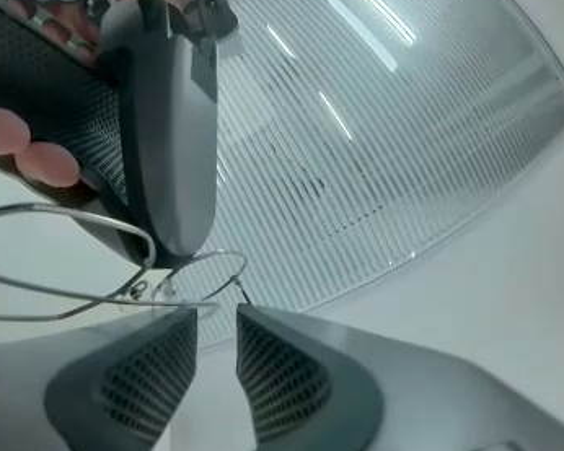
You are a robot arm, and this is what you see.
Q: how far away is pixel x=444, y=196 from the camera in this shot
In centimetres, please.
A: 64.3 centimetres.
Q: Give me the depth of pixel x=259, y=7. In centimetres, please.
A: 59.5 centimetres.
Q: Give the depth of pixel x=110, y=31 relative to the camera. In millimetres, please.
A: 80 millimetres.
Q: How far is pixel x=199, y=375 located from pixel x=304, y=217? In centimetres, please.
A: 53.8 centimetres.
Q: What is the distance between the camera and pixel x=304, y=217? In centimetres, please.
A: 65.9 centimetres.
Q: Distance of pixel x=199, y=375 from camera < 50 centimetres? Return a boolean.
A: False
